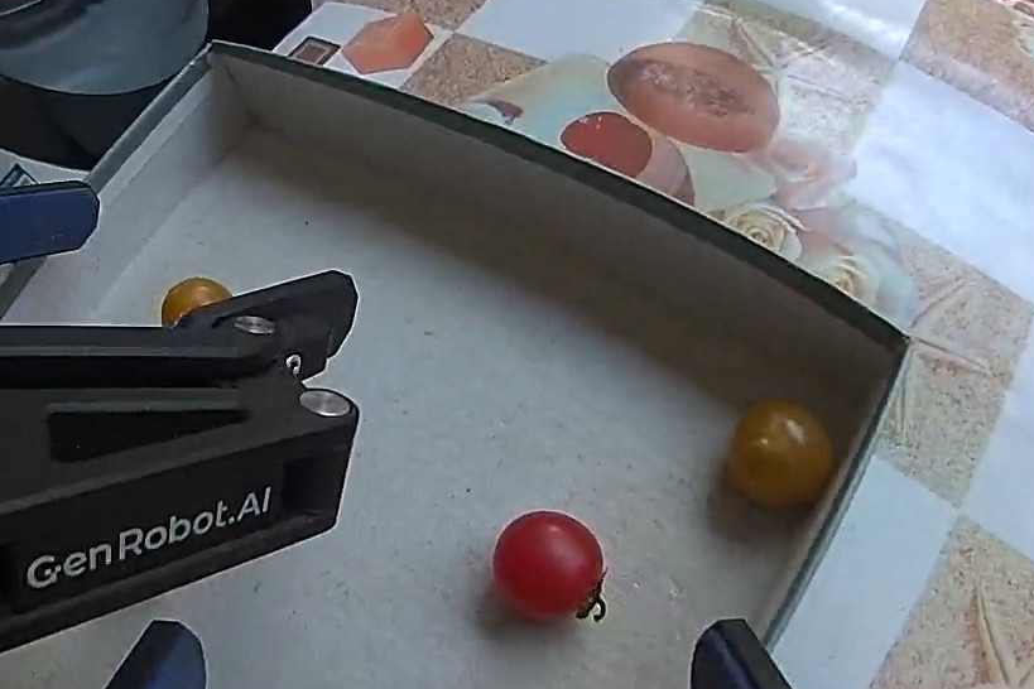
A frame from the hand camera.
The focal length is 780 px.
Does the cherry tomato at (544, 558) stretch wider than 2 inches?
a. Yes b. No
b.
